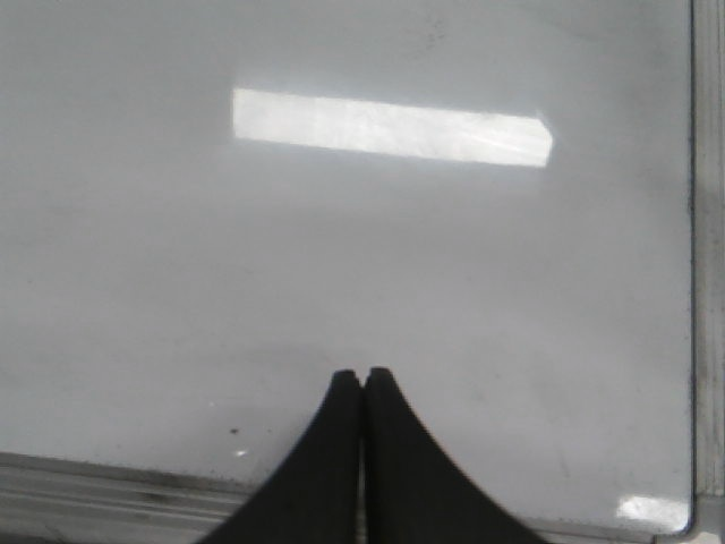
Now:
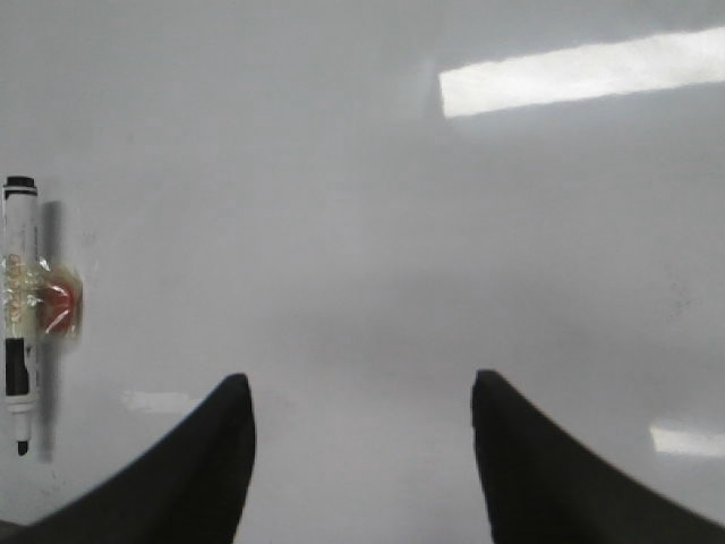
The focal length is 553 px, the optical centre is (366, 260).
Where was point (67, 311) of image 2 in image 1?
out of view
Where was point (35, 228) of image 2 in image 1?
out of view
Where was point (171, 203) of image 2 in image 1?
out of view
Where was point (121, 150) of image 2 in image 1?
out of view
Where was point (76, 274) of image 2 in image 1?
out of view
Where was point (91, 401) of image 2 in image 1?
out of view
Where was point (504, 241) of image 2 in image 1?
out of view
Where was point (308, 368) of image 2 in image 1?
out of view
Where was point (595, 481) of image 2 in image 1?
on the gripper
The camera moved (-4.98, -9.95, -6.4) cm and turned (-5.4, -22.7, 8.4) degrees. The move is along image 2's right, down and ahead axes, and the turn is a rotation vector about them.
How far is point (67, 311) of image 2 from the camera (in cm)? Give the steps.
Same point in image 1: out of view, so can't triangulate
Depth ≈ 30.2 cm
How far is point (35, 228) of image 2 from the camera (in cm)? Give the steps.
Same point in image 1: out of view, so can't triangulate
Depth ≈ 30.1 cm
